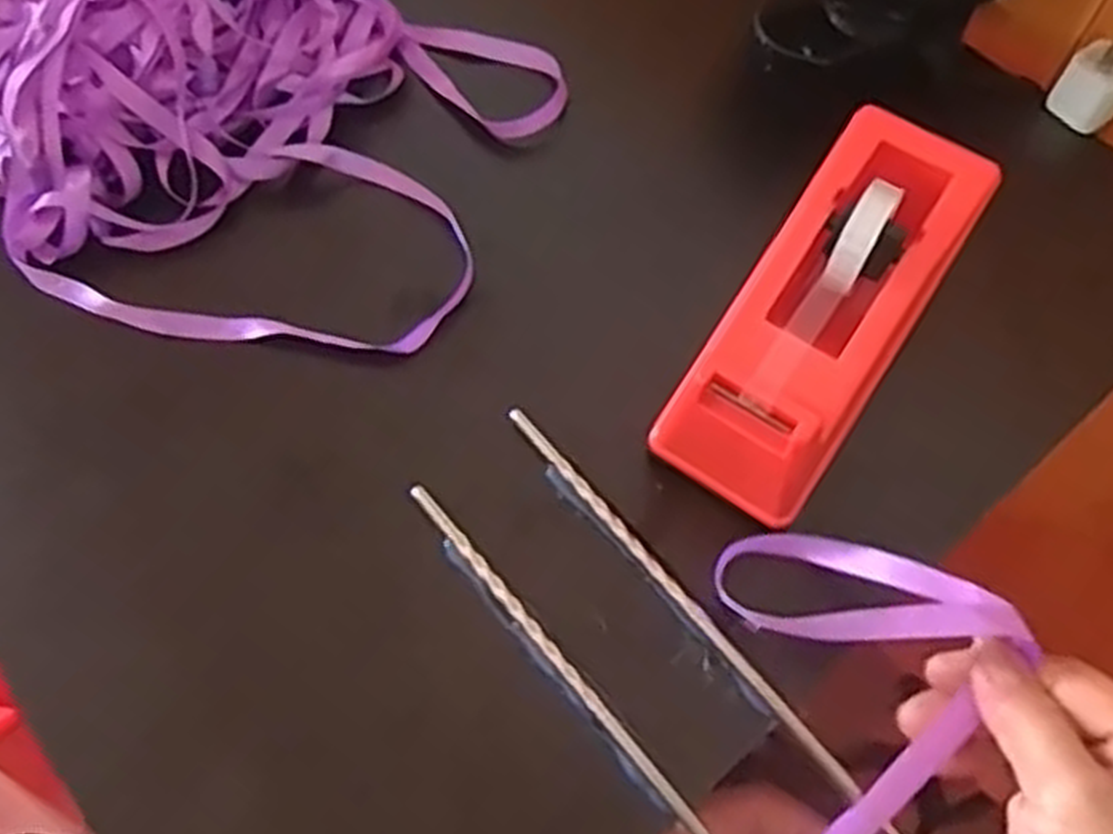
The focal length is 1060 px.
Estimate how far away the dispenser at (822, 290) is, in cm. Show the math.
Edge pixels: (940, 137), (712, 494)
Physical size ≈ 15.6 cm
Size in the image = √((940 − 712)² + (494 − 137)²) = 424 px
Depth = focal length × physical size / size in the image = 1060 × 15.6 / 424 = 39.0 cm
